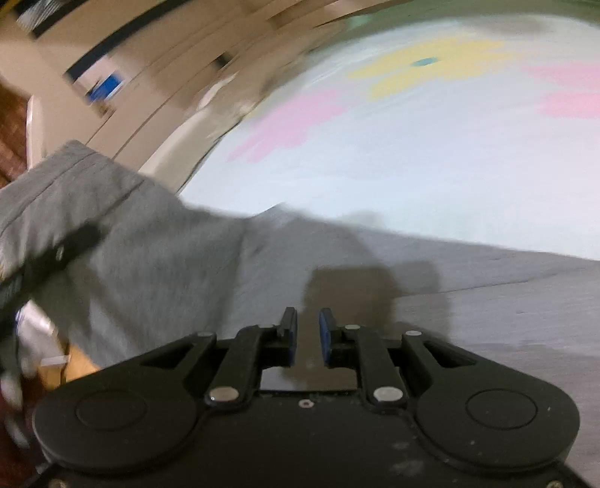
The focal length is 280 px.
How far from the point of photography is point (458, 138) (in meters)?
0.270

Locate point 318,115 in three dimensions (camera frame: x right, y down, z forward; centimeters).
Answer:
(1.8, -25.5, 49.1)

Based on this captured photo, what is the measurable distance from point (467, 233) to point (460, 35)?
547 millimetres

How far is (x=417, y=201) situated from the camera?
25.5 cm

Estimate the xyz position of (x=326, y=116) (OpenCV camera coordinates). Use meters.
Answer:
(0.032, -0.243, 0.471)

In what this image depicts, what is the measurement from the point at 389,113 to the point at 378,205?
188 mm

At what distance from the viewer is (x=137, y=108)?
818mm

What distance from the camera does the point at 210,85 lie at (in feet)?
3.162

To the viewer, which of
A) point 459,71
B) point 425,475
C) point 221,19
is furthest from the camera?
point 221,19

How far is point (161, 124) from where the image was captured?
90.1 cm

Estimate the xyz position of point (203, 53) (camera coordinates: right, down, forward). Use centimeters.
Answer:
(-46.1, -85.8, 94.5)

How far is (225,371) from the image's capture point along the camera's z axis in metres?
0.064

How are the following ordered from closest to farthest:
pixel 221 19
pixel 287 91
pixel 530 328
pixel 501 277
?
pixel 530 328
pixel 501 277
pixel 287 91
pixel 221 19

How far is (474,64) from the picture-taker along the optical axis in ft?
1.086

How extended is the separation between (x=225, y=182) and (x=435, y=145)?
1.313ft

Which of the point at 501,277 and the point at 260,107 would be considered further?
the point at 260,107

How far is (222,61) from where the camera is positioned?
101.2 cm

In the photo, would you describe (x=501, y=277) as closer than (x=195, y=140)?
Yes

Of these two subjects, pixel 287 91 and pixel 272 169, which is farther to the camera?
pixel 287 91

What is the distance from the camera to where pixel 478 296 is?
0.163 meters

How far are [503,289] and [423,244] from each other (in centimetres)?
7.7

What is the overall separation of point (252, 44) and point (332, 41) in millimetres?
448

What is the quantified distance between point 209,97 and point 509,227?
1.030 m
